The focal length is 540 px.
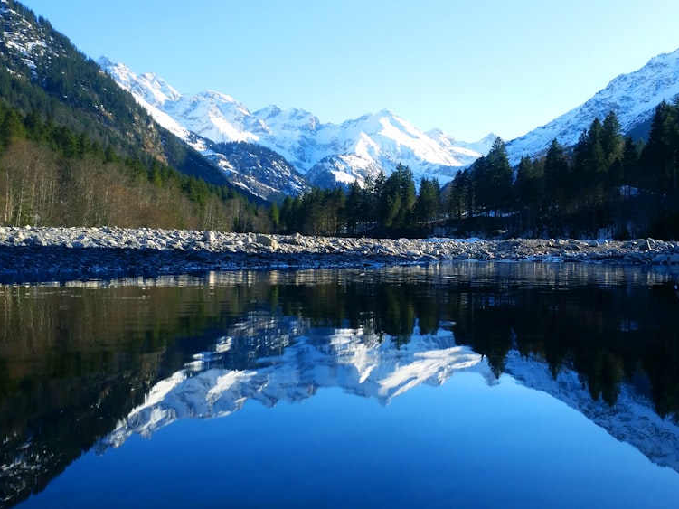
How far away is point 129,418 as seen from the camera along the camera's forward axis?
17.6 feet

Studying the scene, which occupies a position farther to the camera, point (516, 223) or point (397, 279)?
point (516, 223)

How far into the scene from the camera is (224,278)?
78.0 feet

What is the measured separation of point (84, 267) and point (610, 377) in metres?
26.3

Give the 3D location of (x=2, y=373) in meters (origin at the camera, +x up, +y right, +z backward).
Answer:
(-1.45, -4.08, -6.80)

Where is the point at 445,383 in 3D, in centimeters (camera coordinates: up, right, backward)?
(-164, 134, -679)

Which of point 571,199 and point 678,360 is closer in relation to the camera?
point 678,360

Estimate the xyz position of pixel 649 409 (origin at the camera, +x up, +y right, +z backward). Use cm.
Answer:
(-163, 328, -556)

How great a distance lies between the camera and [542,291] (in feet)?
59.0

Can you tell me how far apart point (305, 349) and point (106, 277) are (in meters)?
17.3

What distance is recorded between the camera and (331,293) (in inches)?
697

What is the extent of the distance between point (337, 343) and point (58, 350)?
4247 mm

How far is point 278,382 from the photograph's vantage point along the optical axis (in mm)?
6731

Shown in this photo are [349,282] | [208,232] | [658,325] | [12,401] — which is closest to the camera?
[12,401]

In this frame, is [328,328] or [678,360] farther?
[328,328]

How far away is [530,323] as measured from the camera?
36.5 feet

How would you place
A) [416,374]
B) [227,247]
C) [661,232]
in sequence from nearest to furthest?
1. [416,374]
2. [227,247]
3. [661,232]

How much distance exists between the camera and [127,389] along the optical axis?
6.21m

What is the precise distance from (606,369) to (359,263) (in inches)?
1180

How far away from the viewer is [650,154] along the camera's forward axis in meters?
59.9

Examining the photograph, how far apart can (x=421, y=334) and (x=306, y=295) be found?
24.4 ft

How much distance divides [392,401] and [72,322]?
759 cm

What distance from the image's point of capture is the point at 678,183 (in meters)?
54.9
